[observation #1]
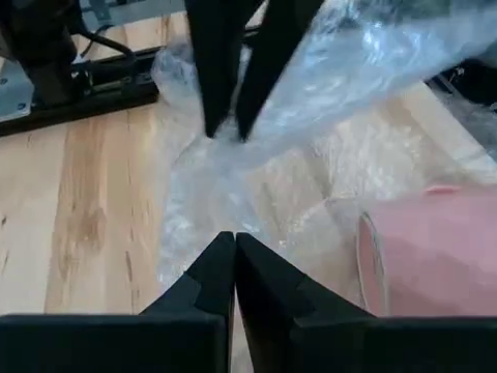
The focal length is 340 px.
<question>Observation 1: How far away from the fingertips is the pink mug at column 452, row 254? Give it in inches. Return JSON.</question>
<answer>{"result_in": 6.7}</answer>
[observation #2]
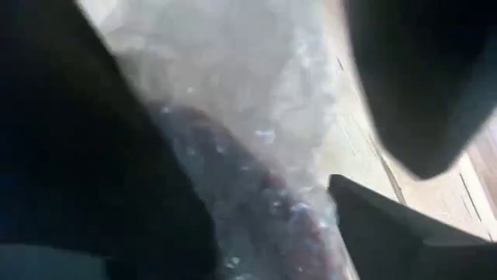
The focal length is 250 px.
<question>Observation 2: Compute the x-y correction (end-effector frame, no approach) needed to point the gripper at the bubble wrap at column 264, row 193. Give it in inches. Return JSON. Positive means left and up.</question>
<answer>{"left_in": 0.1, "up_in": -0.5}</answer>
